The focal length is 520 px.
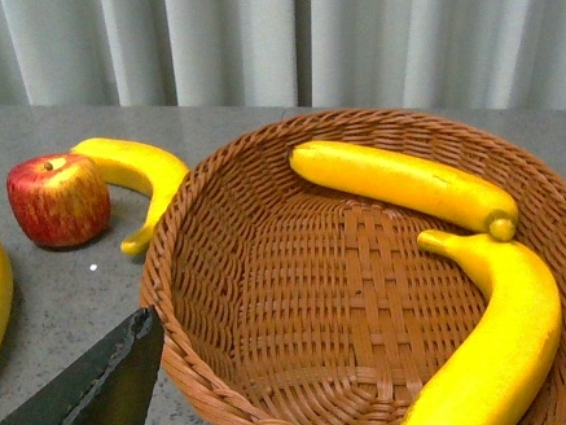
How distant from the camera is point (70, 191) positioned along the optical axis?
0.38m

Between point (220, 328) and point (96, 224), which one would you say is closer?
point (220, 328)

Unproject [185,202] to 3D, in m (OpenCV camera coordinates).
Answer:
(-0.060, -0.006, 0.326)

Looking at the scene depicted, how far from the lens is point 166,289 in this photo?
25.2 centimetres

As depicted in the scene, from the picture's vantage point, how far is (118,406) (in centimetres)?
8.9

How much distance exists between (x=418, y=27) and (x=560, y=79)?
0.20 metres

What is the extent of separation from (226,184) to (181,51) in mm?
327

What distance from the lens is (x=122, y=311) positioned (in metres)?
0.34

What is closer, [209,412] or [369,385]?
[209,412]

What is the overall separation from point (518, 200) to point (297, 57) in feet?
1.25

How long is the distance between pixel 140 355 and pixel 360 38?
2.002 ft

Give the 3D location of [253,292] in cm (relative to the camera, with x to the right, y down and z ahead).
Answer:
(-1.9, 5.0, 33.0)

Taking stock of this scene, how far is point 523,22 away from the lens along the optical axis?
22.99 inches

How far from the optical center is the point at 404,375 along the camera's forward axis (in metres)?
0.27

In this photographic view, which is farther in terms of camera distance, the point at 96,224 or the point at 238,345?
the point at 96,224

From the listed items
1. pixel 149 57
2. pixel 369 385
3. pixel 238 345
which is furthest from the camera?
pixel 149 57

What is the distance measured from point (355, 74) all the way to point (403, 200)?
0.33 metres

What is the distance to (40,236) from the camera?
0.39 m

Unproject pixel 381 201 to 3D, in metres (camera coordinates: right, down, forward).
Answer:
(0.080, -0.009, 0.414)

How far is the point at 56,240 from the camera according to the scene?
1.278ft

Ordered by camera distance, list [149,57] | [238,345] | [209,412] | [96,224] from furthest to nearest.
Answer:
[149,57], [96,224], [238,345], [209,412]

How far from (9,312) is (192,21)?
41.9 cm

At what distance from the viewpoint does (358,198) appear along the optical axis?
0.42m
